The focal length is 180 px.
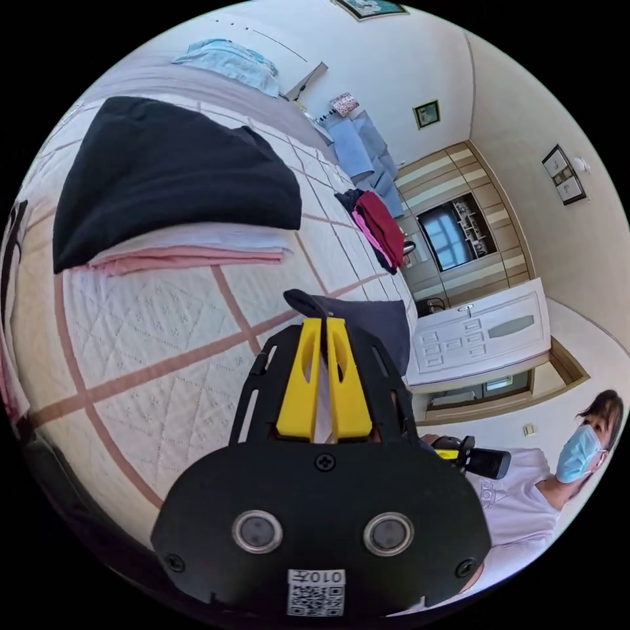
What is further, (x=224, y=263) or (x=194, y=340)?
(x=224, y=263)

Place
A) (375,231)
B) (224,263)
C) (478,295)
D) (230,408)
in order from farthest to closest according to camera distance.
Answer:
(478,295), (375,231), (224,263), (230,408)

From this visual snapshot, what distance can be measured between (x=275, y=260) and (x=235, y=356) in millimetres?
151

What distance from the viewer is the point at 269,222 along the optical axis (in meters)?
0.171

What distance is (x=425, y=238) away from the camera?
2992 millimetres

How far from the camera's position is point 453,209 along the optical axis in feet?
8.580

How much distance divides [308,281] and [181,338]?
216 millimetres

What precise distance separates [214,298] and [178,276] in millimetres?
46

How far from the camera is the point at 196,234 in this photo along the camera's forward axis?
136 millimetres

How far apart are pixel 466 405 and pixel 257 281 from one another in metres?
3.896

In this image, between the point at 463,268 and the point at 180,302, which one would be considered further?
the point at 463,268

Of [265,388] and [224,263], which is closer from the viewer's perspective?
[265,388]

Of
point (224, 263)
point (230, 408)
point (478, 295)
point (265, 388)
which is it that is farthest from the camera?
point (478, 295)

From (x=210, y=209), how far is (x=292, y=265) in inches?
7.12

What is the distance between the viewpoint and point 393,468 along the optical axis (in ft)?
0.141

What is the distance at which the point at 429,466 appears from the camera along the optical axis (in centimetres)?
4.1

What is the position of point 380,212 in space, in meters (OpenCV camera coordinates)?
(0.271, -0.465, 0.677)

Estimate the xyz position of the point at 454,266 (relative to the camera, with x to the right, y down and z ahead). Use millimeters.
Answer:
(2695, -1095, 2906)

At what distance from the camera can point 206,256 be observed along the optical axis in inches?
6.75

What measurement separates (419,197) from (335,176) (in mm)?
3391

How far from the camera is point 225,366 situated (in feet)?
0.548

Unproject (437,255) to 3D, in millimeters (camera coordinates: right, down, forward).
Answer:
(2387, -1314, 3041)

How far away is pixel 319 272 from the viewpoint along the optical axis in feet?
1.128
